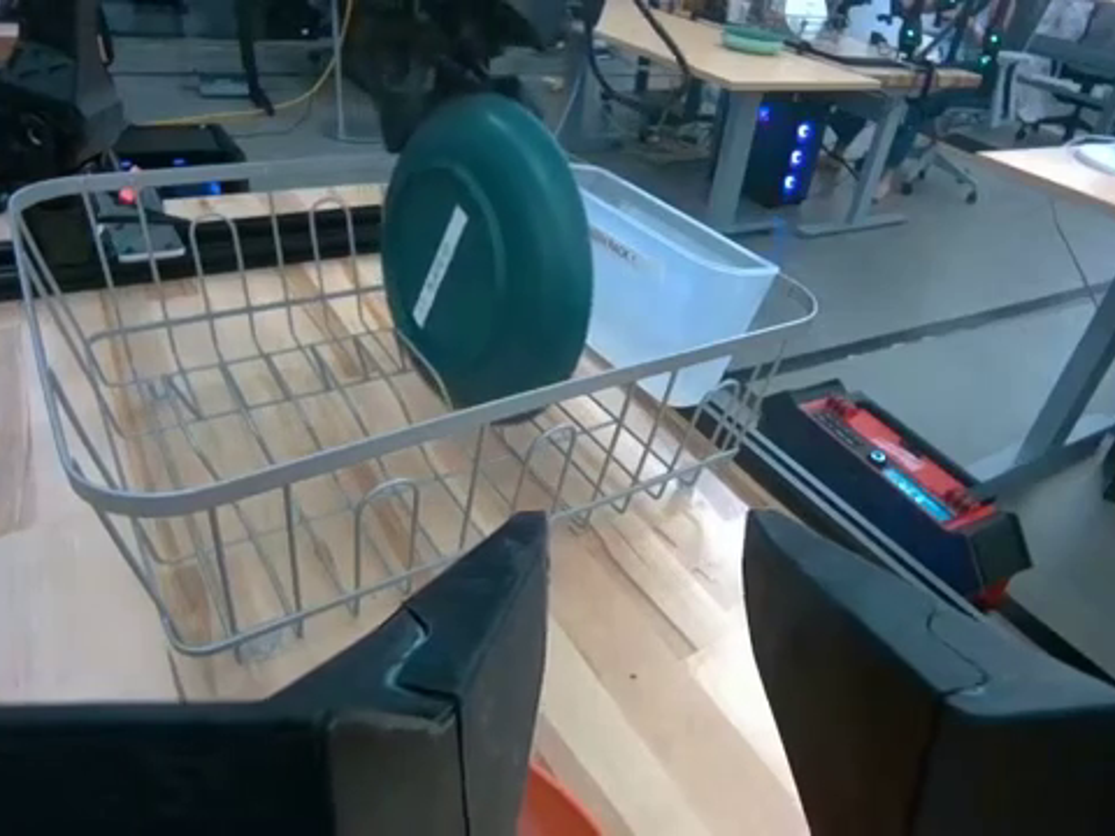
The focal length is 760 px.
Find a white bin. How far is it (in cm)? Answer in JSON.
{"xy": [681, 279], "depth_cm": 44.8}
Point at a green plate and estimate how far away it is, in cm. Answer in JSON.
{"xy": [486, 247], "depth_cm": 39.4}
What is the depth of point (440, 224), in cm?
41.9
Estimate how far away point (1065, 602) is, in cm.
162.8
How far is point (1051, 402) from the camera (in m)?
1.971
